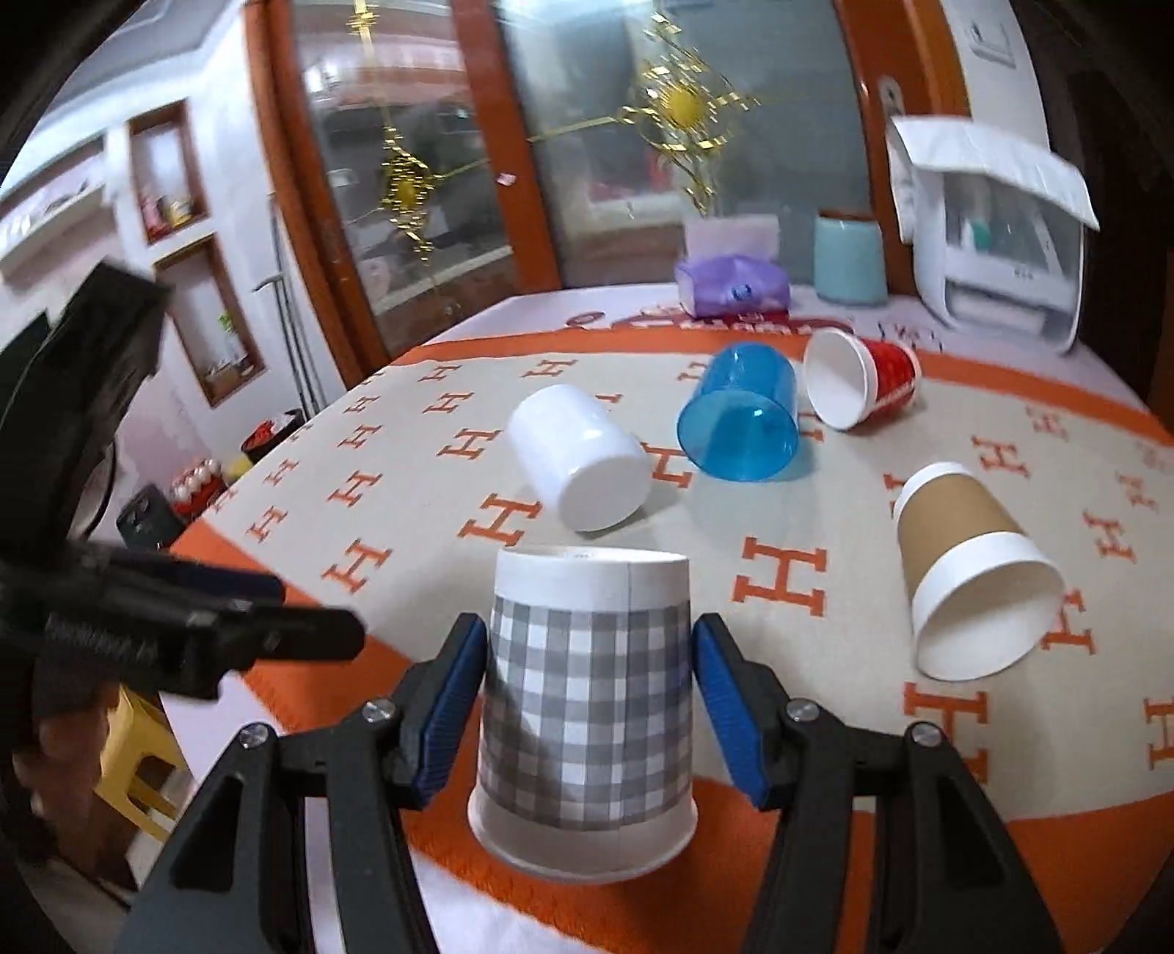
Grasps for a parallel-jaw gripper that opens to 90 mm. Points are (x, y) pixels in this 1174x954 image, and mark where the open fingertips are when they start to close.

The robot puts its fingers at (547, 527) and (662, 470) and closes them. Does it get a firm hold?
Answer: Yes

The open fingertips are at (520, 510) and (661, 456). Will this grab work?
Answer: Yes

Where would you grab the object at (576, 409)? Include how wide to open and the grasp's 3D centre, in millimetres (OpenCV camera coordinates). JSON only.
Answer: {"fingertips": [[519, 507], [655, 452]], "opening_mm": 87, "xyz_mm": [1, -15, 257]}

